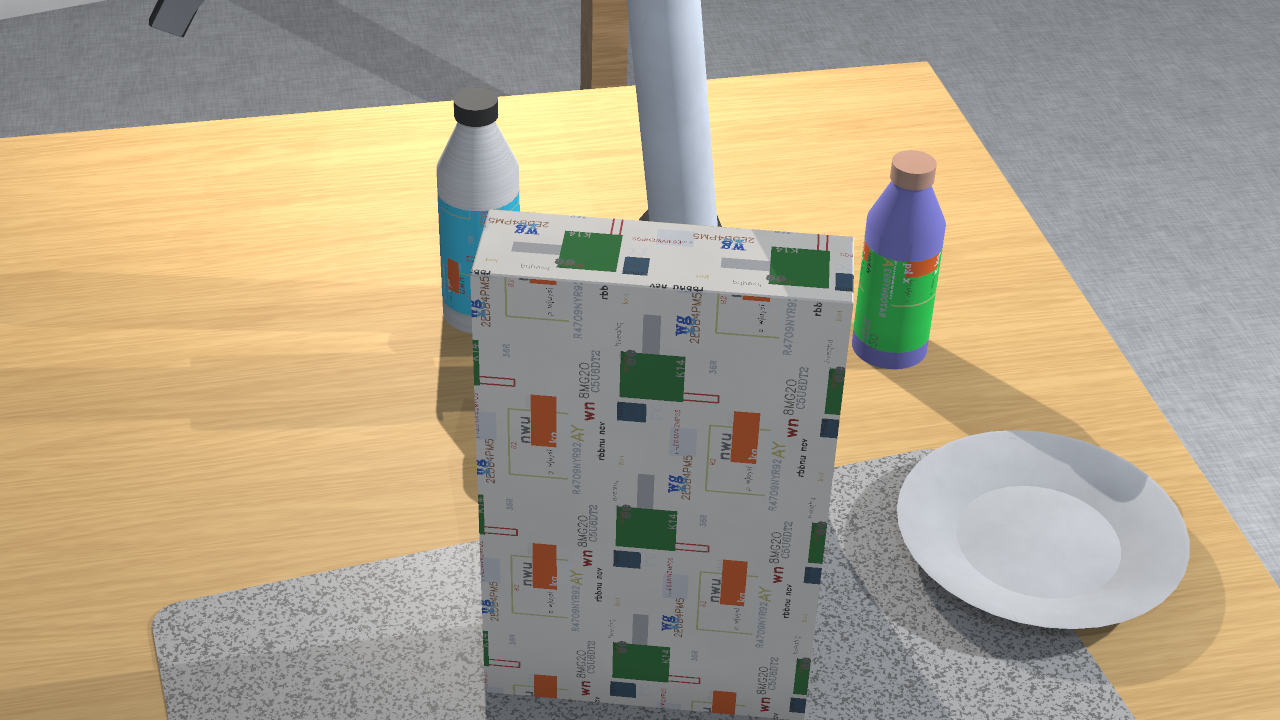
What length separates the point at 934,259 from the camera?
1.30m

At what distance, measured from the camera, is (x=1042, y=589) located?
46.06 inches

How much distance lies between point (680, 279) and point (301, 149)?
724 mm

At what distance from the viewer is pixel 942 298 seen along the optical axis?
1.42 metres

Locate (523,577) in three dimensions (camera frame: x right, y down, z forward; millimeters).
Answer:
(-64, 119, 1036)

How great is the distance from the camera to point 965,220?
1.50 m

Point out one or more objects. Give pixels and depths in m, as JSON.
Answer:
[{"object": "box", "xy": [655, 457], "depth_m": 0.974}, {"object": "bottle", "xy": [900, 266], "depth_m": 1.294}]

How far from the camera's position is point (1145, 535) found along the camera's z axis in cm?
120.1

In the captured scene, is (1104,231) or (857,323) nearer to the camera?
(857,323)

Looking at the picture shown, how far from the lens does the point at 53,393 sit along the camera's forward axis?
4.274 ft

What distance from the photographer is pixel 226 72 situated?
3.01m

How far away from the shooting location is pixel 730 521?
1.00 m

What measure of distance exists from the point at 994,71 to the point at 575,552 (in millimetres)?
2223

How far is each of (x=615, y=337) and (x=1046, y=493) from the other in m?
0.43

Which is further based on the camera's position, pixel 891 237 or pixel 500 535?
pixel 891 237

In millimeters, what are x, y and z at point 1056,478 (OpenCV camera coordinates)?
(274, 78, 1247)

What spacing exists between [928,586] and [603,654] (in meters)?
0.23

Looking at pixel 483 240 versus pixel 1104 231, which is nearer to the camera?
pixel 483 240
